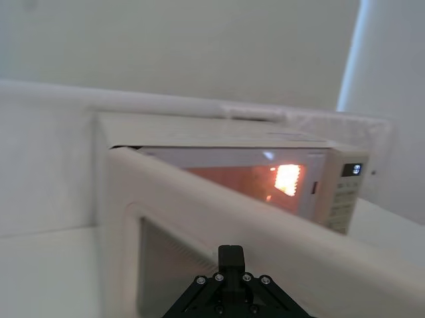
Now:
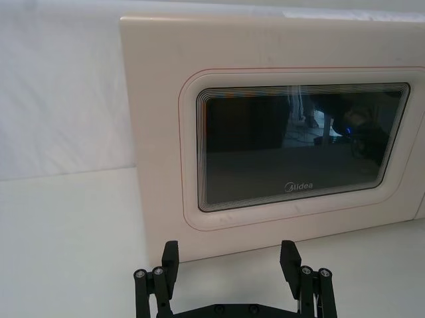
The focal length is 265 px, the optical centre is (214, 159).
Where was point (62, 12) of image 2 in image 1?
[34, 96]
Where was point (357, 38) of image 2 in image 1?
[264, 161]
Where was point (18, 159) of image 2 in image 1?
out of view
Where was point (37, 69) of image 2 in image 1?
out of view
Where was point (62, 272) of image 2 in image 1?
out of view
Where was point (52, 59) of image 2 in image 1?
[17, 133]
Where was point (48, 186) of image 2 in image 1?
out of view
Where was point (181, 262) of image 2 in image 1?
out of view
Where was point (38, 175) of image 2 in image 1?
out of view
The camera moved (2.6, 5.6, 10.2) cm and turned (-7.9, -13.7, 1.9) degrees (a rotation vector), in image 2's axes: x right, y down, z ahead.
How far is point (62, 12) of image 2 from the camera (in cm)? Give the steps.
Match in image 1: (34, 96)
Lens distortion: small
With the camera's turn undone = (34, 96) rotated by (7.9, 13.7, -1.9) degrees = (108, 71)
Parallax in y = 71 - 12 = 59 px
Pixels from centre = 71 - 159 = -88 px
Depth = (focal length * move down - pixels from centre * move ahead) / parallax = (265 * 5.6 - (-88) * 10.2) / 59 = (1484 - (-897.6)) / 59 = 2381.6 / 59 = 40.4 cm
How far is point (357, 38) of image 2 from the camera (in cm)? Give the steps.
Match in image 1: (264, 161)
Lens distortion: small
With the camera's turn undone = (264, 161) rotated by (7.9, 13.7, -1.9) degrees = (334, 120)
Parallax in y = 120 - 38 = 82 px
Pixels from centre = 120 - 159 = -39 px
Depth = (focal length * move down - pixels from centre * move ahead) / parallax = (265 * 5.6 - (-39) * 10.2) / 82 = (1484 - (-397.8)) / 82 = 1881.8 / 82 = 22.9 cm
